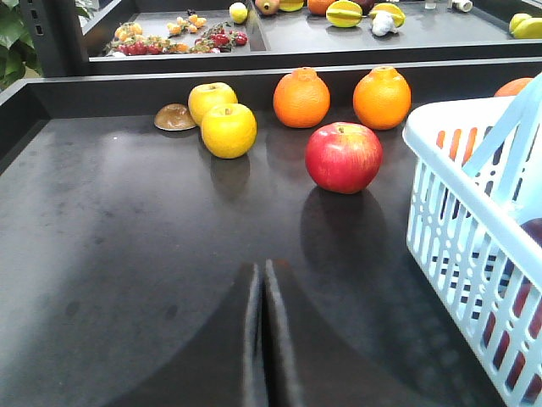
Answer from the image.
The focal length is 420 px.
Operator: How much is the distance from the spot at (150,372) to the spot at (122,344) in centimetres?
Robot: ~8.1 cm.
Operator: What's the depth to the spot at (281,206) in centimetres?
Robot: ~52.0 cm.
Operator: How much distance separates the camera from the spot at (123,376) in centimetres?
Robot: ~33.5 cm.
